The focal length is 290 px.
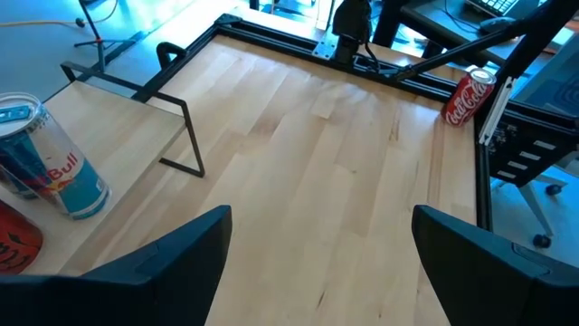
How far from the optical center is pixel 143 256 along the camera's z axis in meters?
0.067

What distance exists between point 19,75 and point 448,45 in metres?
2.420

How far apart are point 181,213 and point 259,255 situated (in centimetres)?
15.1

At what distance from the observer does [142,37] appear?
225.3 centimetres

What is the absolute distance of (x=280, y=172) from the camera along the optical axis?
1.842ft

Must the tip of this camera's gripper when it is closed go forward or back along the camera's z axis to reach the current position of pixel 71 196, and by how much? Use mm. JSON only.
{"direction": "forward", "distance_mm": 178}

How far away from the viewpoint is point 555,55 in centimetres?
118.2

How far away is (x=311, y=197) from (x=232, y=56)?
460 mm

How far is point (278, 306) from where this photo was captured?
1.380ft

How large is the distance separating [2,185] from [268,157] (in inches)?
14.96

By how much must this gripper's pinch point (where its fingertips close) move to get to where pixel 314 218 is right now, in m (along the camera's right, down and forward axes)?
(0.029, 0.073, 0.401)

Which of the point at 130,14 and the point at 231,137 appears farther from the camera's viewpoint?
the point at 130,14

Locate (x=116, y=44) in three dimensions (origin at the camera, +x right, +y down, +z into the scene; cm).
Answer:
(-130.8, -90.0, 215.5)

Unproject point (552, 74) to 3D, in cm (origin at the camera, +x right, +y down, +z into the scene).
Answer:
(109.4, -38.4, 121.9)

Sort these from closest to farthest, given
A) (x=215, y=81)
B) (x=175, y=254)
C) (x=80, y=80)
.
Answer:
(x=175, y=254), (x=80, y=80), (x=215, y=81)

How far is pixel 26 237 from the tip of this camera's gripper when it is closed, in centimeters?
30.8

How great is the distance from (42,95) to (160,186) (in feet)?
6.066

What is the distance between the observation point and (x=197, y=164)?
507 millimetres

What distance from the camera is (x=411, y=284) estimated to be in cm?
45.8

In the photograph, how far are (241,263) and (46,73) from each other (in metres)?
2.217

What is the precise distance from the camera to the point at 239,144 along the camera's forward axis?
0.594m

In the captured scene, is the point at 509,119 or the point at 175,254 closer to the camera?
the point at 175,254

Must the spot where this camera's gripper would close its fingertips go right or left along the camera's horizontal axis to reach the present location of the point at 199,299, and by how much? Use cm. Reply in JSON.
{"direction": "left", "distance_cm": 3.6}

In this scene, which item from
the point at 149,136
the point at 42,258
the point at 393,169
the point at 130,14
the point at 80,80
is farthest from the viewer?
the point at 130,14

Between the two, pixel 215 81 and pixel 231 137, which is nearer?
pixel 231 137

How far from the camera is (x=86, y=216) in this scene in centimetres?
31.6

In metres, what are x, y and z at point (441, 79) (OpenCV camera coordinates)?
(0.396, -0.229, 0.768)
